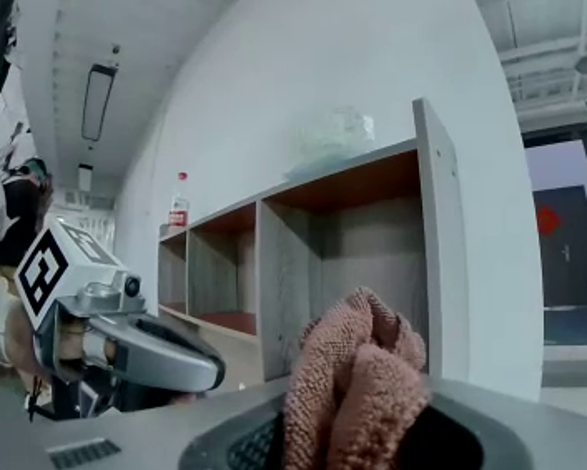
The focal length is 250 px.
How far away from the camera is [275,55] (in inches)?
28.37

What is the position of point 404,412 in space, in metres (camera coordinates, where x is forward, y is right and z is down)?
(0.062, 0.032, 0.056)

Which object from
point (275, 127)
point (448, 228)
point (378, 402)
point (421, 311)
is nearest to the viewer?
point (378, 402)

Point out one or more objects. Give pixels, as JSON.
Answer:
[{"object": "brown cloth", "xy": [345, 399]}]

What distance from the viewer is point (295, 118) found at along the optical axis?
0.580m

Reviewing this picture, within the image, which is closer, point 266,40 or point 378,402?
point 378,402

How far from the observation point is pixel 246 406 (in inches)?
3.03

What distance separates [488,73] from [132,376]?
0.523 meters

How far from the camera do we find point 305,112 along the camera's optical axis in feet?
1.824

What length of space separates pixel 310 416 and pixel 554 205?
331.2 centimetres

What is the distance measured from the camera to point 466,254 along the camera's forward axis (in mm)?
259

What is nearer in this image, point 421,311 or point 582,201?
point 421,311

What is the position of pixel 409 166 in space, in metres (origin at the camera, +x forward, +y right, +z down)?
(0.251, 0.124, -0.077)

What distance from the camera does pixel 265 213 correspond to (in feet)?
1.289

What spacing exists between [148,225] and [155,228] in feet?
0.692

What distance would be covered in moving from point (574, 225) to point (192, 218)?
330.7 cm

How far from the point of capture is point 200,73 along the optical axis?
1347 mm

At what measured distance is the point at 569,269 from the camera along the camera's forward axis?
157.0cm
